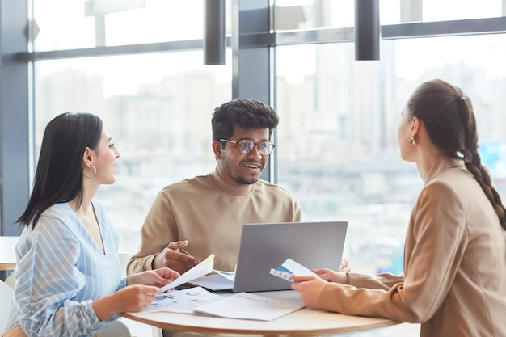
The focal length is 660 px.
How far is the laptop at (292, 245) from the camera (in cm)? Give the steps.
Endpoints: (237, 258), (342, 255)
Physical span ≈ 36.2 cm
Apparent span = sqrt((342 - 237)^2 + (258 - 255)^2) = 105 px
Depth = focal length * physical span / apparent span = 660 * 36.2 / 105 = 227.5 cm
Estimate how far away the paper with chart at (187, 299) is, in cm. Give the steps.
Endpoints: (145, 308), (221, 298)
Physical span ≈ 25.5 cm
Apparent span = sqrt((221 - 145)^2 + (308 - 298)^2) = 77 px
Depth = focal length * physical span / apparent span = 660 * 25.5 / 77 = 218.6 cm
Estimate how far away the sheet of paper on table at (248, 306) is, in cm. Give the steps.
Endpoints: (194, 311), (304, 305)
Physical span ≈ 34.7 cm
Apparent span = sqrt((304 - 194)^2 + (311 - 305)^2) = 110 px
Depth = focal length * physical span / apparent span = 660 * 34.7 / 110 = 208.2 cm
